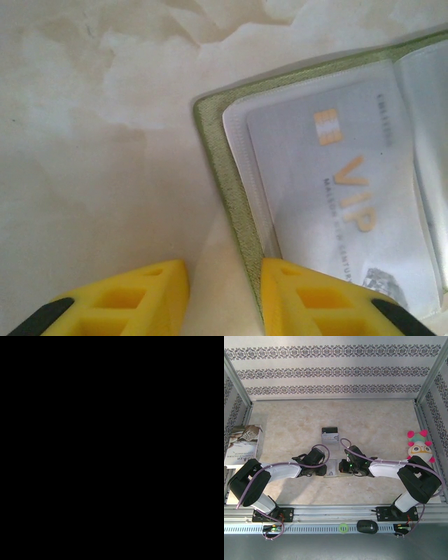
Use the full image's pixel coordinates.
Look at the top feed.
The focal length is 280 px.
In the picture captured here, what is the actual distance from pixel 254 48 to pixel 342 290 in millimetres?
79

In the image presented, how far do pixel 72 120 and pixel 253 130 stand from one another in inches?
2.27

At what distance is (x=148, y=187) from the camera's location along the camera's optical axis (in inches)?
3.49

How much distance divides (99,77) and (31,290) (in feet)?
0.222

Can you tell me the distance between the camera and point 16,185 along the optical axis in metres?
0.080

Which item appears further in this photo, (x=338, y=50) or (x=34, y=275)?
(x=338, y=50)

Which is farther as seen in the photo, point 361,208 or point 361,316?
point 361,208

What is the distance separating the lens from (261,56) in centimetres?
9.5

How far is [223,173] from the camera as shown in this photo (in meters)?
0.094

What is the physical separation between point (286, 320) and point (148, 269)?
0.041 metres

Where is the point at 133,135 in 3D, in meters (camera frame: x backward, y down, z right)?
(-0.087, -0.011, -0.027)

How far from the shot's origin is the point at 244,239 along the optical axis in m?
0.097

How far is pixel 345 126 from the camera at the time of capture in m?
0.101

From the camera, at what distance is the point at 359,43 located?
104 mm

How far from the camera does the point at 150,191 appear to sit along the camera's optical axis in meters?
0.089

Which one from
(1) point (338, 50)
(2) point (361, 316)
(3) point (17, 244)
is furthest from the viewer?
(1) point (338, 50)

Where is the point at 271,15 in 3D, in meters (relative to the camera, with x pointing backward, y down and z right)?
(-0.095, -0.054, 0.018)
